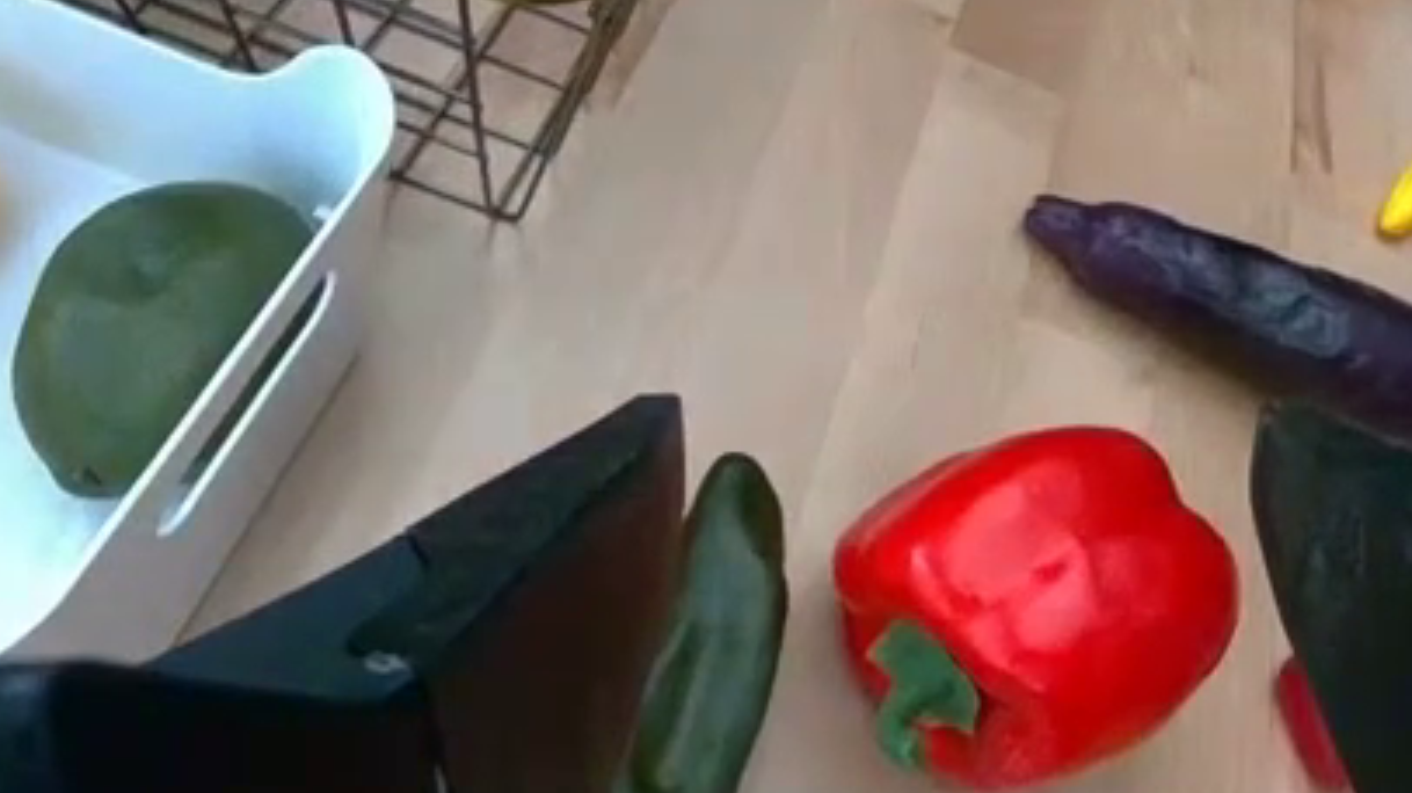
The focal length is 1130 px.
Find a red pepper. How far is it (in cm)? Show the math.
Position in the image: (1045, 593)
Edges: (857, 675), (1220, 533)
Span in pixels = sqrt((1220 - 857)**2 + (675 - 533)**2) = 390 px
Real span ~ 8.8 cm
Depth = focal length * real span / span in pixels = 1130 * 8.8 / 390 = 25.5 cm
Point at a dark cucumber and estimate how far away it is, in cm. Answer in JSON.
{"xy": [704, 641], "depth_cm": 24.1}
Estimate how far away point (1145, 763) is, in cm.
28.9
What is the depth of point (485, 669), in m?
0.066
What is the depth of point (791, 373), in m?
0.318
